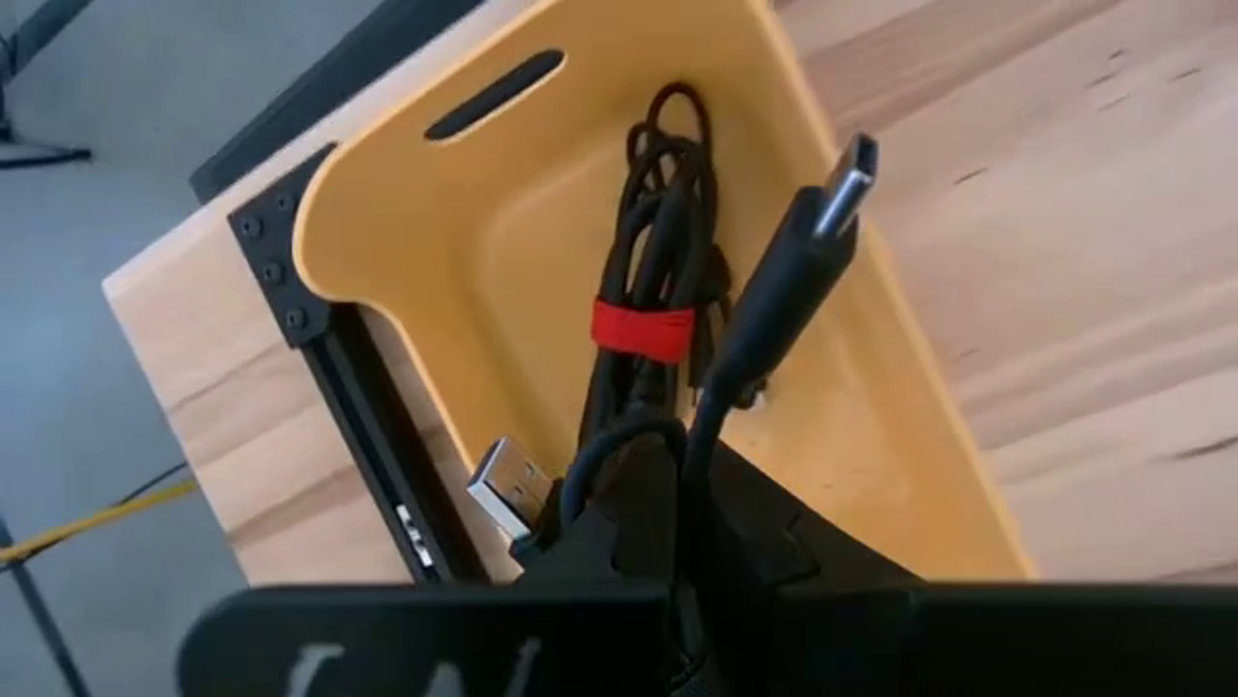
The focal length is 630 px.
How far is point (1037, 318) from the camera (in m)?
0.20
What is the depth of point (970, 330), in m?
0.20
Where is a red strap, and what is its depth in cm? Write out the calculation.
Location: (650, 335)
Edge pixels: (593, 328), (690, 336)
Span in the image = sqrt((690 - 593)^2 + (336 - 328)^2) = 97 px
Actual span ≈ 3.0 cm
Depth = focal length * actual span / span in the image = 630 * 3.0 / 97 = 19.5 cm
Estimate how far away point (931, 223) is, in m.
0.20
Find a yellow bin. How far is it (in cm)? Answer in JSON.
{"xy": [457, 223], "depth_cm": 22.7}
